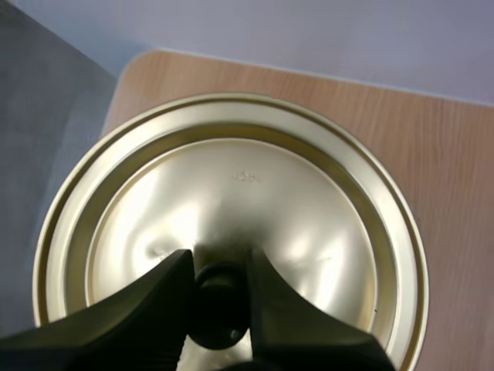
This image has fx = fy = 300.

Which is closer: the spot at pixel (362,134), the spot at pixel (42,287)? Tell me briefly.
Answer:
The spot at pixel (42,287).
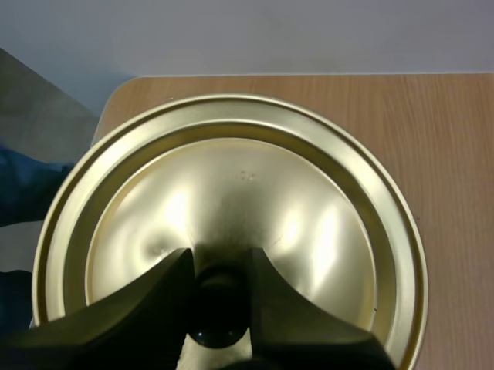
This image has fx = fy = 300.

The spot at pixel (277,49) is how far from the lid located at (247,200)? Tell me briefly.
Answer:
approx 208 mm
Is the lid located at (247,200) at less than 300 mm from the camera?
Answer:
Yes.
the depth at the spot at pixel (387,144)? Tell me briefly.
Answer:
Somewhere near 282 mm.
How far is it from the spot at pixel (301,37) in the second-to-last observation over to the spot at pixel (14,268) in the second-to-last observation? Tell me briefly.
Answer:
approx 1469 mm
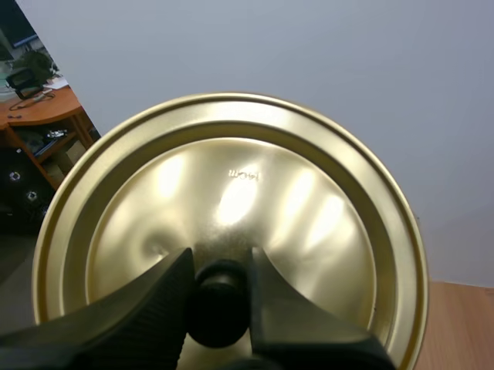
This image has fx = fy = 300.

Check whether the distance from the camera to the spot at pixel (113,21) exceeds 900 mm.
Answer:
No.
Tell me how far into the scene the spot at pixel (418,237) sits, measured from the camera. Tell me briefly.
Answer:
139 mm.
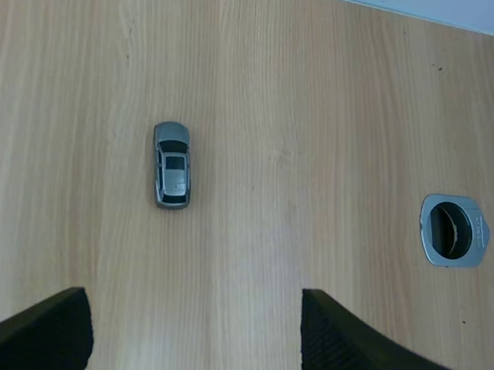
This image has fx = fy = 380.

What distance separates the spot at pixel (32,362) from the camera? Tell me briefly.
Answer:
Roughly 82 mm.
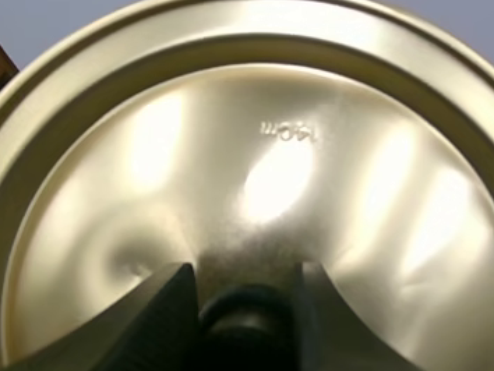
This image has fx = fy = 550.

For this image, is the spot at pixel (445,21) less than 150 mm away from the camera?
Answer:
No.
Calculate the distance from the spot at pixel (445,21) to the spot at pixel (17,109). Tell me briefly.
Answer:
approx 292 mm
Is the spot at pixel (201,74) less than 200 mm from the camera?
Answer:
Yes.
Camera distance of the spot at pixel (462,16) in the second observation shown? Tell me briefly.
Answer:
Estimated at 231 mm.
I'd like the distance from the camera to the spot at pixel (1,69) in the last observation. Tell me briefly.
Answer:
2577 mm, roughly.
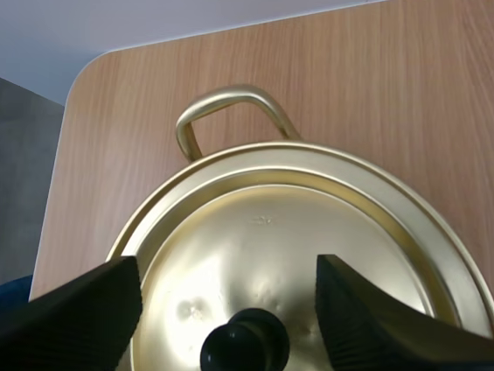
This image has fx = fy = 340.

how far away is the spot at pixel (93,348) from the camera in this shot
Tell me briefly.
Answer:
About 91 mm from the camera.
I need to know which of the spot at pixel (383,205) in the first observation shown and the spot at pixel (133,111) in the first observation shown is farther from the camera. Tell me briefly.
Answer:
The spot at pixel (133,111) in the first observation shown is further away.
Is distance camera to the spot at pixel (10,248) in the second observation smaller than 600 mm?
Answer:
No.
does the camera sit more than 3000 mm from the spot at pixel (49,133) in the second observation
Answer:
No.
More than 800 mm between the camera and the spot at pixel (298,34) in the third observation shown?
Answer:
No.
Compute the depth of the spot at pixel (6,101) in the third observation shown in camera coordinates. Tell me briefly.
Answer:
Approximately 2205 mm.
